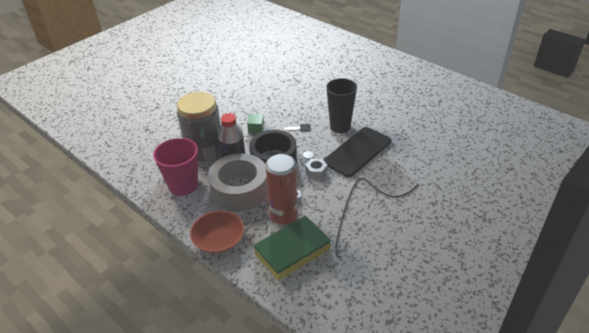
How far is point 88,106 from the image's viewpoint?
129.5 cm

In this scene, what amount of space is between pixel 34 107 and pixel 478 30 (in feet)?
5.394

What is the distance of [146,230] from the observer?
2243 millimetres

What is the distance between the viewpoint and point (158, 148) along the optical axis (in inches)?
40.48

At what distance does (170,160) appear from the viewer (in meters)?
1.063

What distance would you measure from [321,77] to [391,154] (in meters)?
0.335

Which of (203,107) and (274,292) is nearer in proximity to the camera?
(274,292)

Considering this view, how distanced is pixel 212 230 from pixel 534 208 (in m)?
0.603

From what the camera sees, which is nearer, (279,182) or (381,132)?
(279,182)

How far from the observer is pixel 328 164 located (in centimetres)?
109.8

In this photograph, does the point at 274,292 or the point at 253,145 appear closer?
the point at 274,292

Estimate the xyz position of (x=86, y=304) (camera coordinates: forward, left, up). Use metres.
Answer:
(1.980, 0.775, -0.514)

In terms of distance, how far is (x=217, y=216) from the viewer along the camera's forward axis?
984mm

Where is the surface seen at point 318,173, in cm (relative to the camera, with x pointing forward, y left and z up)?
(106.9, -4.7, -1.5)

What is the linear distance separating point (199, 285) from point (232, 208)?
1.109 m

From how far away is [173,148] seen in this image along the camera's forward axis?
41.50 inches

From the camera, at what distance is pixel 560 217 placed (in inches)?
14.43
